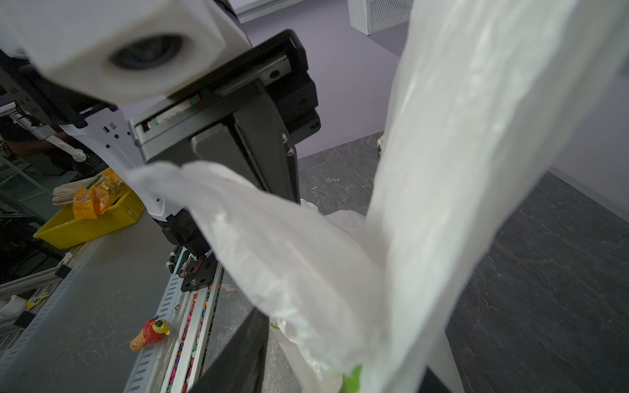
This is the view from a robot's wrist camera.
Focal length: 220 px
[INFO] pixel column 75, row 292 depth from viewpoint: 22.6 in
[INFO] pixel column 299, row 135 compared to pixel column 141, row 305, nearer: Pixel column 299, row 135
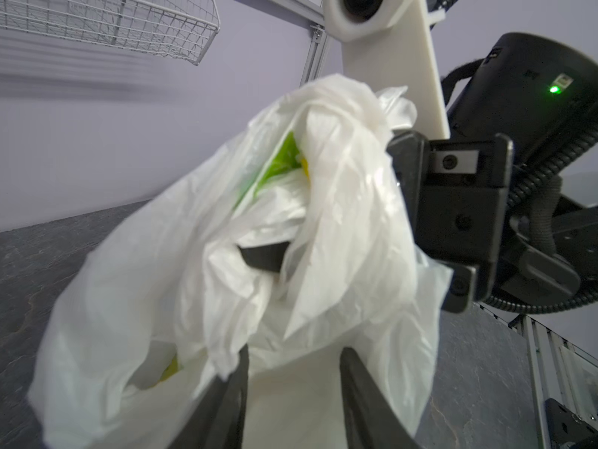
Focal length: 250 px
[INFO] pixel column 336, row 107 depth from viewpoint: 2.5 in
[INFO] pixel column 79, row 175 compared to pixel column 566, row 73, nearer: Pixel column 566, row 73
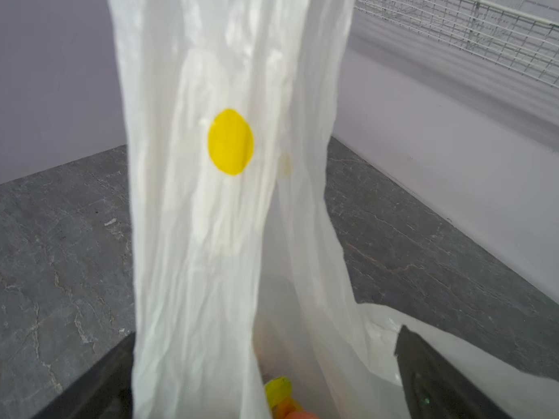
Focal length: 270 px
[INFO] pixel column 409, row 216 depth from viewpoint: 19.6 in
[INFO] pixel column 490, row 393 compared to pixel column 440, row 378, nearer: Pixel column 440, row 378
